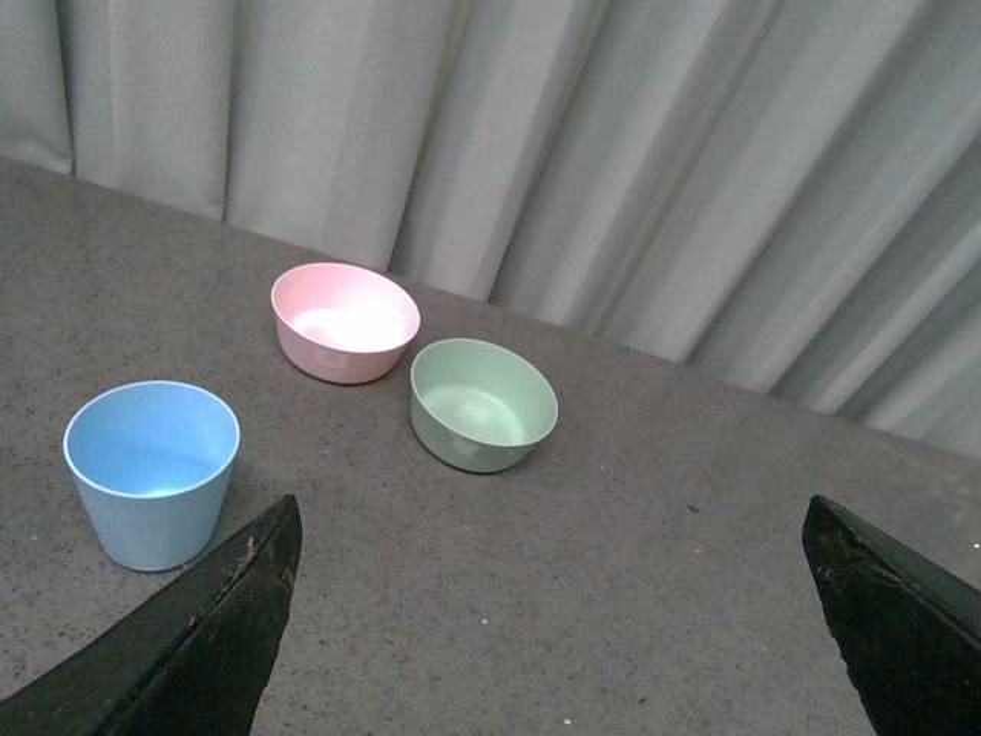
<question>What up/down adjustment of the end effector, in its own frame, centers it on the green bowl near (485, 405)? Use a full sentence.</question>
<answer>The up/down offset of the green bowl near (485, 405) from the tool axis, in the end effector's frame, is 8.4 in down.</answer>
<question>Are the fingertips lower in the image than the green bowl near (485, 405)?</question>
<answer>Yes.</answer>
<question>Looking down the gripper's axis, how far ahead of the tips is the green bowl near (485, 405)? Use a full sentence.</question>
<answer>To be level with the green bowl near (485, 405), the gripper must still advance 14.3 in.</answer>
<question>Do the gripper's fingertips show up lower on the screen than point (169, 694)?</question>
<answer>No.</answer>
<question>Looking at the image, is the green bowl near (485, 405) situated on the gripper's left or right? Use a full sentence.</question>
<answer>To reach the green bowl near (485, 405), the hand has to go left.</answer>
